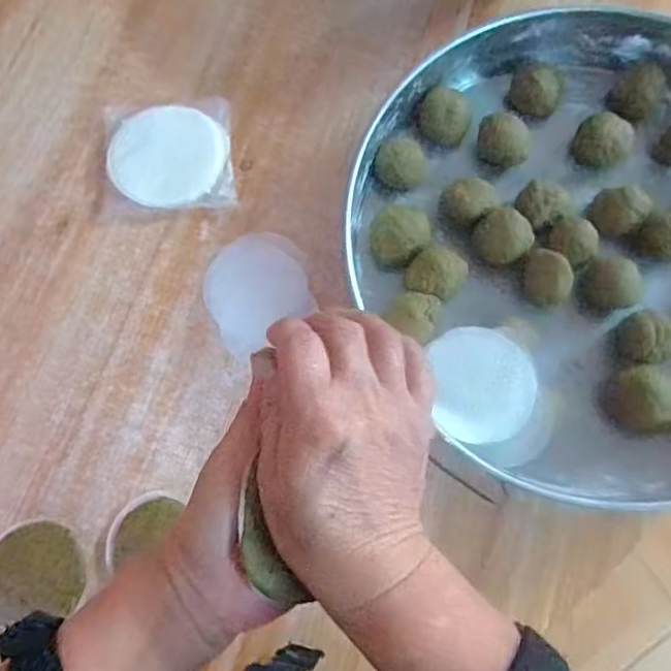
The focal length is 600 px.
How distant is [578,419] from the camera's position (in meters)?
0.52

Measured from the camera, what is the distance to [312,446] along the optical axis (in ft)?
0.78

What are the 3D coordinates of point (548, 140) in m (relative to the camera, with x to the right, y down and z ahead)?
(0.210, -0.191, 0.588)

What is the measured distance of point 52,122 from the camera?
59.5 cm

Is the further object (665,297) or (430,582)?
(665,297)

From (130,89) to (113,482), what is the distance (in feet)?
1.26

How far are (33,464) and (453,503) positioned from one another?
359 mm

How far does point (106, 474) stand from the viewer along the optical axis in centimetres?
50.7

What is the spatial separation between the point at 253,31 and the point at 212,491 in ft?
1.72

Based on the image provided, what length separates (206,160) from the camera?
571mm

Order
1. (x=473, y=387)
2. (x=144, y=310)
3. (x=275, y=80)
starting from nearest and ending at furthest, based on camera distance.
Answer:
(x=473, y=387) → (x=144, y=310) → (x=275, y=80)

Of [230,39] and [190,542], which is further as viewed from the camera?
[230,39]

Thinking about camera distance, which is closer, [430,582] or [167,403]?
[430,582]

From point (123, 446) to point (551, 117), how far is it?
508mm

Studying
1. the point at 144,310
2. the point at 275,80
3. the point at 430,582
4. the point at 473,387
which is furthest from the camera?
the point at 275,80

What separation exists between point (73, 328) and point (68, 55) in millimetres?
291

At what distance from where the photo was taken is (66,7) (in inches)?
24.85

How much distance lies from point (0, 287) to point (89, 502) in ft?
0.72

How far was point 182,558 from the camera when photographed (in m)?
0.27

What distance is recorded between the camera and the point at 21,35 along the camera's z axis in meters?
0.62

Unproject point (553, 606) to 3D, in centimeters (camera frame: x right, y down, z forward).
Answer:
(17.6, 21.8, 48.2)

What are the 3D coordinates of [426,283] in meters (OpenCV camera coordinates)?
(0.078, -0.044, 0.508)

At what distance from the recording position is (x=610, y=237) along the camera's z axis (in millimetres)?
554
